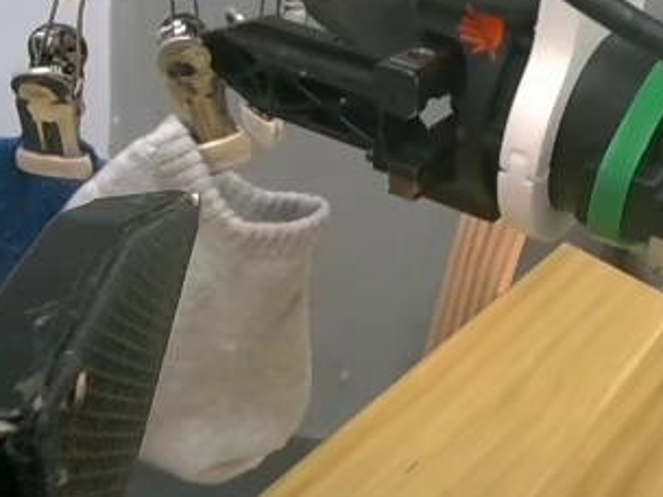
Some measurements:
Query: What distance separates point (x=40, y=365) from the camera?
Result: The range from the camera to point (x=40, y=365) is 0.067 metres.
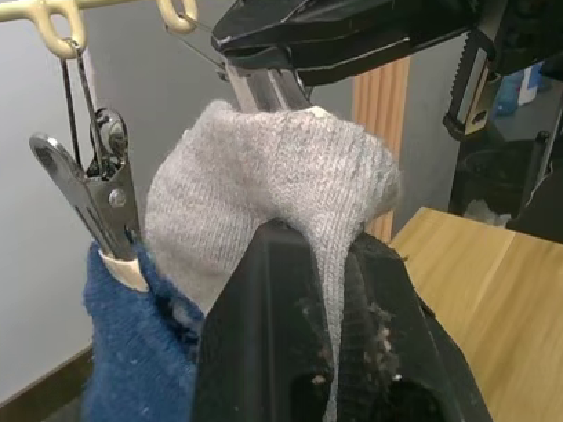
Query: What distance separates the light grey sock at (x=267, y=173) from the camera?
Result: The range from the camera to the light grey sock at (x=267, y=173) is 0.094 metres.
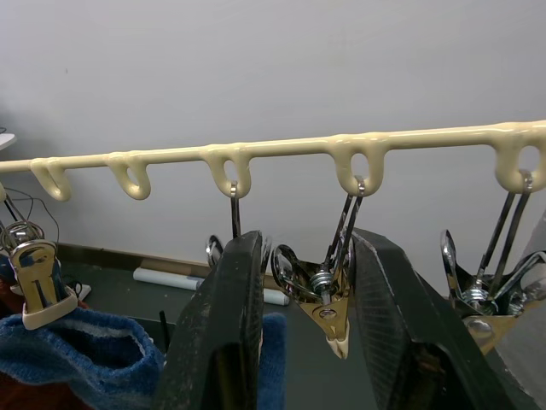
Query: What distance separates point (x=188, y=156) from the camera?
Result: The range from the camera to point (x=188, y=156) is 0.120 metres.
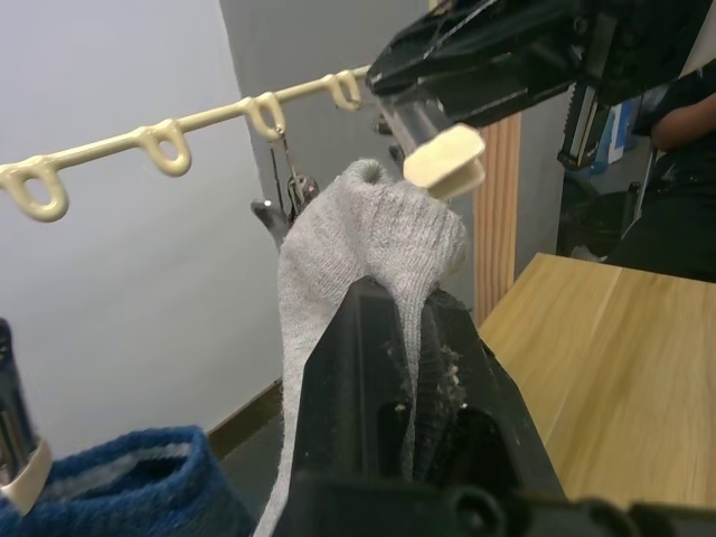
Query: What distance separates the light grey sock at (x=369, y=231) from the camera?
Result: The range from the camera to the light grey sock at (x=369, y=231) is 0.092 metres.
